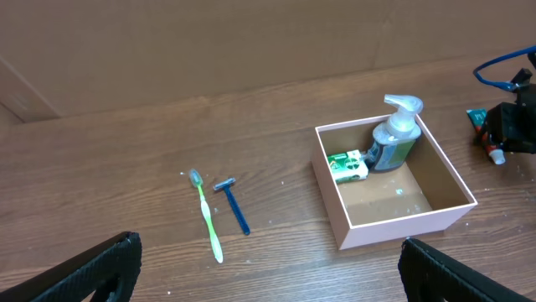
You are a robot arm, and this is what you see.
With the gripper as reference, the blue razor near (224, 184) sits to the left.
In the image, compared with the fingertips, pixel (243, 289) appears lower.
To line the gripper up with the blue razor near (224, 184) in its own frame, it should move 86 mm to the left and 214 mm down.
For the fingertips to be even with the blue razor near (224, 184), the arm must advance 370 mm.
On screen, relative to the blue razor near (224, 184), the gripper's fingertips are lower.
